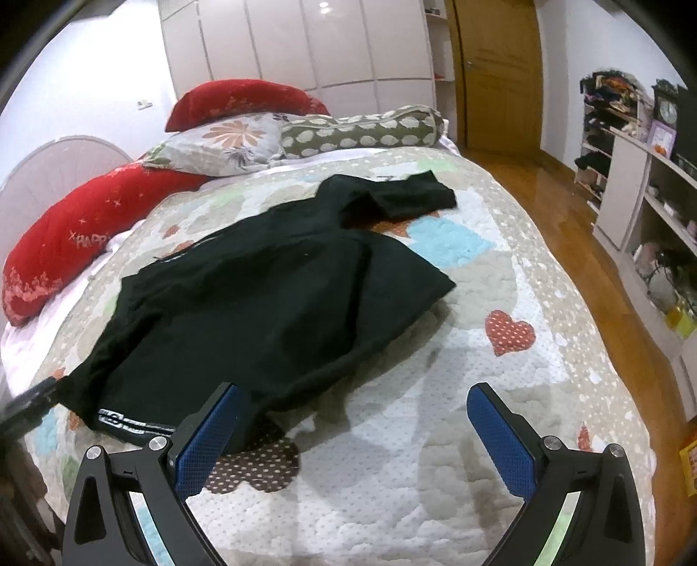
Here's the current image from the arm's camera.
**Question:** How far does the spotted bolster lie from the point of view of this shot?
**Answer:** 55 centimeters

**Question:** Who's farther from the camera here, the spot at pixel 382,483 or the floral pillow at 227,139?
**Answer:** the floral pillow at 227,139

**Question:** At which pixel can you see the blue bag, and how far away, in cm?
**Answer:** no blue bag in view

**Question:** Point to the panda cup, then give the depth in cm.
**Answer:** not in this picture

